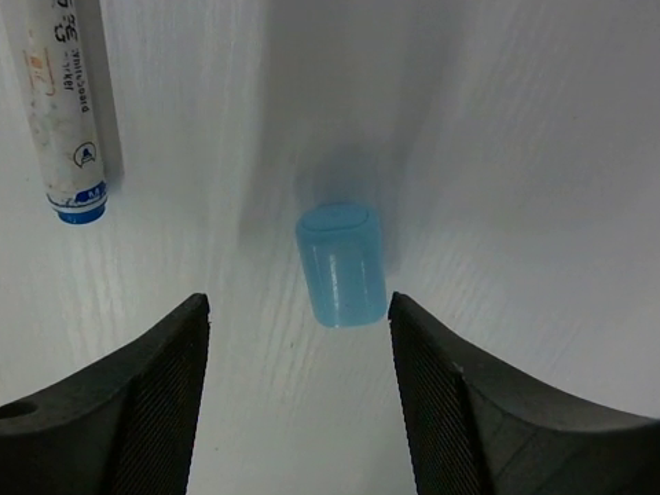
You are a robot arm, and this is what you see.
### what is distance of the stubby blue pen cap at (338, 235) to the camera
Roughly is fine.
Maybe 15 centimetres.

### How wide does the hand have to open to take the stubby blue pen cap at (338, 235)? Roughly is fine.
Maybe 2 centimetres.

